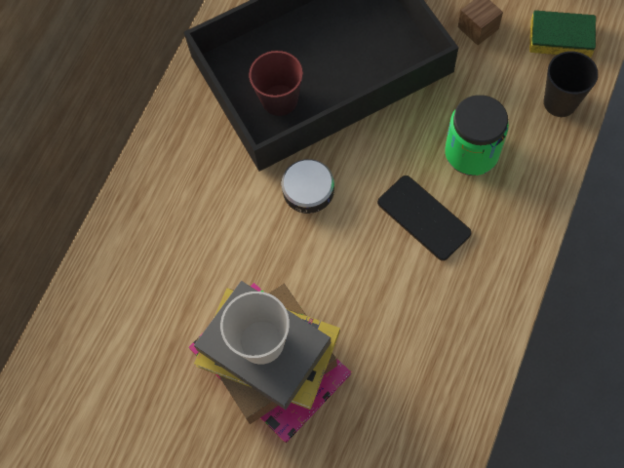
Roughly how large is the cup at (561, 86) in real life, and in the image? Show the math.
Actual span ≈ 10.3 cm
Endpoints: (546, 108), (585, 55)
Apparent span = √((585 - 546)² + (108 - 55)²) = 66 px
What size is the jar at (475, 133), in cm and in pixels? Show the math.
Actual span ≈ 13.4 cm
Endpoints: (463, 173), (488, 96)
Apparent span = √((488 - 463)² + (173 - 96)²) = 81 px
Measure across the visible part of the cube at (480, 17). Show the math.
Actual span ≈ 6.8 cm
Endpoints: (465, 33), (494, 4)
Apparent span = √((494 - 465)² + (33 - 4)²) = 41 px
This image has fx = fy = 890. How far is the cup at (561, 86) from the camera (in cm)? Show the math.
Depth = focal length × actual span / apparent span = 890 × 10.3 / 66 = 138.9 cm
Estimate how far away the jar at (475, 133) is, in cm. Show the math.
Depth = focal length × actual span / apparent span = 890 × 13.4 / 81 = 147.2 cm
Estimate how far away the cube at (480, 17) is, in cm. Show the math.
Depth = focal length × actual span / apparent span = 890 × 6.8 / 41 = 147.6 cm
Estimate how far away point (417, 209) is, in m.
1.427
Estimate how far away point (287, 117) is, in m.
1.507
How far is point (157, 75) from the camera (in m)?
2.089
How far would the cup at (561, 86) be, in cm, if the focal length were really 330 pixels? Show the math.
Depth = focal length × actual span / apparent span = 330 × 10.3 / 66 = 51.5 cm
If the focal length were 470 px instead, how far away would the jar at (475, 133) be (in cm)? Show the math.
Depth = focal length × actual span / apparent span = 470 × 13.4 / 81 = 77.8 cm
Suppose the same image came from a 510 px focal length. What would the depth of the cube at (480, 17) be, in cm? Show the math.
Depth = focal length × actual span / apparent span = 510 × 6.8 / 41 = 84.6 cm
